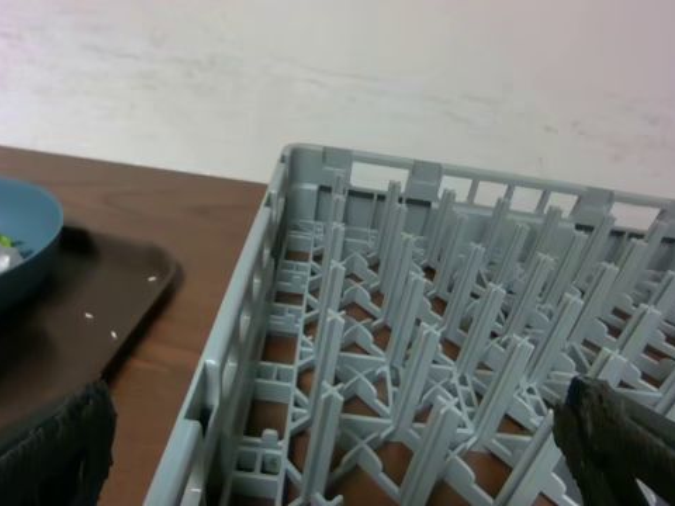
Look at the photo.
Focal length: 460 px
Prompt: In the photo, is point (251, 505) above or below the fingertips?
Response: Below

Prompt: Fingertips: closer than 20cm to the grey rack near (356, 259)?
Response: Nope

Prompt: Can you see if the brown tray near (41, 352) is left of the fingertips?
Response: Yep

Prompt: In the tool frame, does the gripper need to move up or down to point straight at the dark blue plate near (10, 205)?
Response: Down

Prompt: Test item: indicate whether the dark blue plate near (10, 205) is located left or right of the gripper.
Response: Left

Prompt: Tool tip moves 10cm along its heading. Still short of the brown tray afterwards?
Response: Yep

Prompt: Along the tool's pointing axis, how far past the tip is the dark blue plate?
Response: 31.6cm

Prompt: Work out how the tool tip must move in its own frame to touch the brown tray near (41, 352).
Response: 19.9cm left, 12.2cm down, 18.2cm forward

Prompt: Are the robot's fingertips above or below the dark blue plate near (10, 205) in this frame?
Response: Below

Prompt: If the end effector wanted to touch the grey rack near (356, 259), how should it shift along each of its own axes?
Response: 2.4cm right, 11.9cm down, 32.5cm forward

